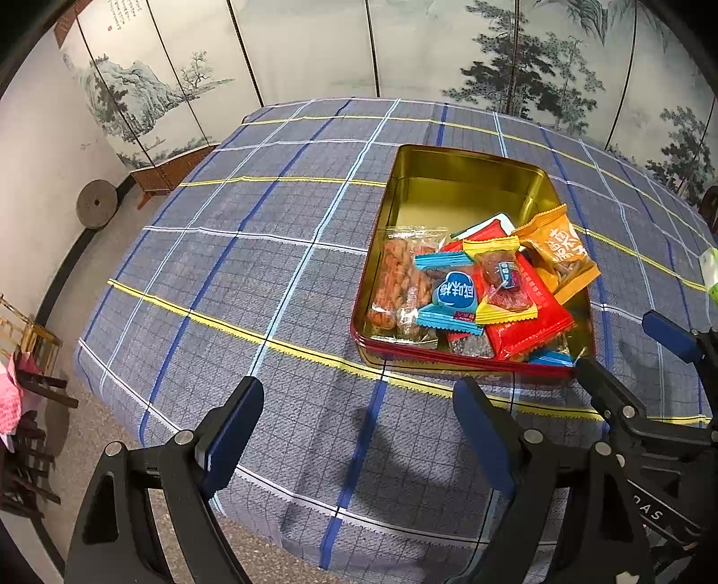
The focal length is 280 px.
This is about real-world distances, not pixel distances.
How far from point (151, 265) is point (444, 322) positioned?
0.370 m

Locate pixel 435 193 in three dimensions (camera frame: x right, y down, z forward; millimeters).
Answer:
(90, -130, 295)

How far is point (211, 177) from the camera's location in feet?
1.273

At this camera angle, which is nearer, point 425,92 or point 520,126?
point 520,126

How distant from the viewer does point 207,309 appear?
0.822 feet

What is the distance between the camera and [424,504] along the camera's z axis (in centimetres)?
15.0

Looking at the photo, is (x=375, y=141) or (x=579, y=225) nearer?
(x=579, y=225)

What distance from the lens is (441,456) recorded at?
0.546 feet

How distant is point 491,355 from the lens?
157 millimetres

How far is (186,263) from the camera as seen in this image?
0.950 ft

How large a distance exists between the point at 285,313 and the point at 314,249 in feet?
0.241

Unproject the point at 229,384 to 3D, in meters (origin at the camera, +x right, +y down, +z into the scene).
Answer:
(-0.110, 0.067, 0.211)

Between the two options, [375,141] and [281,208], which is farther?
[375,141]

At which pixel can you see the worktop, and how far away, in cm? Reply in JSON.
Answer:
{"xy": [251, 252], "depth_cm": 27.9}

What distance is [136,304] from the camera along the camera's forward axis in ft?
0.888

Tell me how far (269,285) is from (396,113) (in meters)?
0.412

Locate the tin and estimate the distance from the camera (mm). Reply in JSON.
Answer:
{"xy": [467, 166], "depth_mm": 272}

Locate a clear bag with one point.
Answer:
(400,279)

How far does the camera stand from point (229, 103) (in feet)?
3.029

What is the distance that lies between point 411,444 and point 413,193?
0.260 metres
